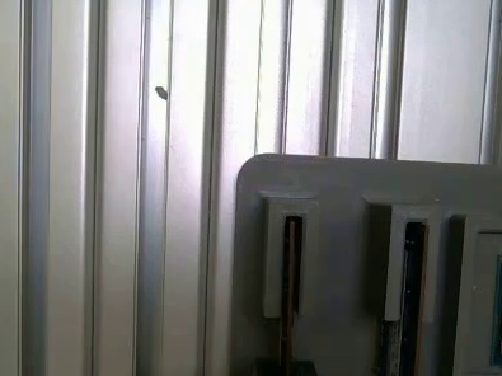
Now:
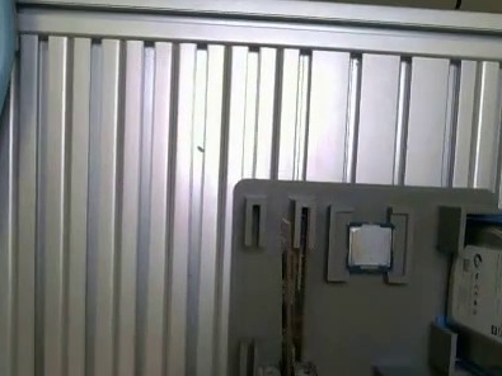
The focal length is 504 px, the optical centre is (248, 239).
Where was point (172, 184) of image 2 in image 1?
[98, 167]
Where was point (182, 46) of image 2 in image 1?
out of view
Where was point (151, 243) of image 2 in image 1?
[53, 297]
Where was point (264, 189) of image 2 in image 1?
[309, 179]
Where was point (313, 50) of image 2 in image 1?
out of view
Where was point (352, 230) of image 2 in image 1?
out of view
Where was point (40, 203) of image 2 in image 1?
out of view
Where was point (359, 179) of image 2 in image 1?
out of view
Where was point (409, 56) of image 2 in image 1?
out of view
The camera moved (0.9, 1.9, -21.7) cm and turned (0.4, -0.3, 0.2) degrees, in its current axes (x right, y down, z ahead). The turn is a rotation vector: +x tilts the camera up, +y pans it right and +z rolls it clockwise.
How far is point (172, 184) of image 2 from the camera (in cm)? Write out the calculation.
Match in image 1: (98, 167)
Lens distortion: small
With the camera's turn undone = (98, 167) rotated by (-0.4, 0.3, -0.2) degrees = (101, 171)
Disparity in x = 101 - 172 = -71 px
Pixels from centre = 101 - 248 = -147 px
Depth = (focal length · move right - pixels from centre · move ahead) / disparity = (504 · 0.9 - (-147) · (-21.7)) / (-71) = (453.6 - 3189.9) / (-71) = -2736.3 / (-71) = 38.5 cm
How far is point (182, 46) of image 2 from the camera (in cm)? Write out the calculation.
Match in image 1: out of view, so can't triangulate
Depth ≈ 37.8 cm
